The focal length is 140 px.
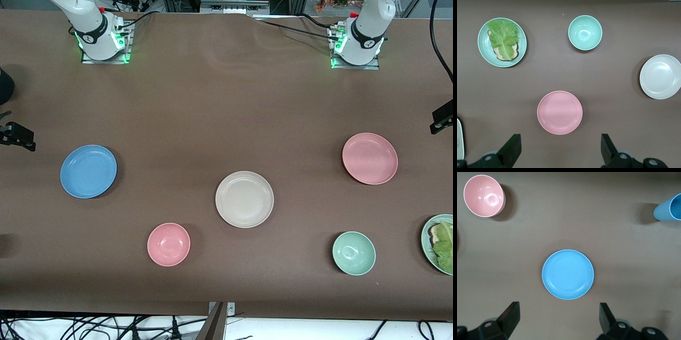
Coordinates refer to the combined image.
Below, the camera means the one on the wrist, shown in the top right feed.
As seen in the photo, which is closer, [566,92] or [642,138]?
[566,92]

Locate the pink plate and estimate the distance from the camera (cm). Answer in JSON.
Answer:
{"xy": [559, 112], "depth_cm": 61.4}

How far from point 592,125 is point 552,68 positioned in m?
0.313

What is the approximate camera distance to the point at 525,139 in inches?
24.65

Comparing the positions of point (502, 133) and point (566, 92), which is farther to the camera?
point (502, 133)

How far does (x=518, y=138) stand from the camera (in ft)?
0.465

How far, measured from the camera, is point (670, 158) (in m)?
0.648

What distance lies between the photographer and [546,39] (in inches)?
22.85

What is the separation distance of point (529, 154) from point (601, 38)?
0.622 m

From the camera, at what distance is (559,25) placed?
575mm

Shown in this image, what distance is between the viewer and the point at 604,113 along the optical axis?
2.035 ft

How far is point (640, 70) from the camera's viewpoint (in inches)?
23.71

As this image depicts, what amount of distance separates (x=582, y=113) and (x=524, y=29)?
17.19 inches

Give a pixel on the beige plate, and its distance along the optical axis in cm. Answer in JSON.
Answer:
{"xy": [661, 77], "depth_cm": 59.6}

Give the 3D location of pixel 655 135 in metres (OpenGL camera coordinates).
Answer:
(0.403, -0.237, -0.636)

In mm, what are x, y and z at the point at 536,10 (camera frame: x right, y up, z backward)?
(-144, 314, -567)

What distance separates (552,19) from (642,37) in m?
0.398

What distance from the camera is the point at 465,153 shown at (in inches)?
24.71
